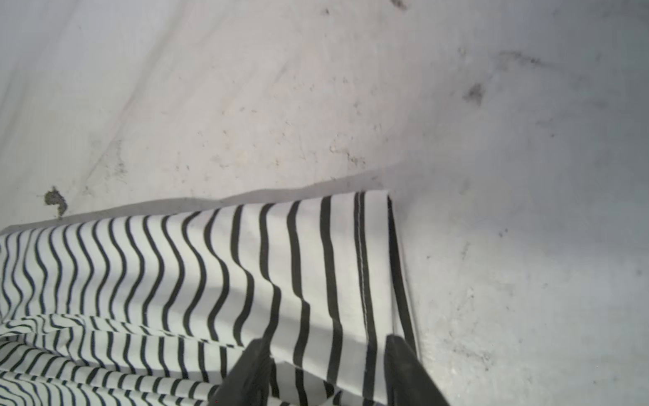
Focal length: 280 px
**Need depth of the spot at pixel <254, 162> from the camera.**
17 centimetres

**Is the spot at pixel <242, 308> further back in the scene than the spot at pixel <451, 6>? (yes/no)**
yes

**how far is the spot at pixel <388, 19> from the spot at pixel <577, 177> in real life**
10 centimetres

**Which object has the greater depth, the spot at pixel <30, 155> or the spot at pixel <388, 19>?**
the spot at pixel <30, 155>

**So how far away from us is the spot at pixel <577, 177> in this picture?**
11 centimetres

**Estimate how far from the lens the spot at pixel <346, 176> is.**
15 centimetres

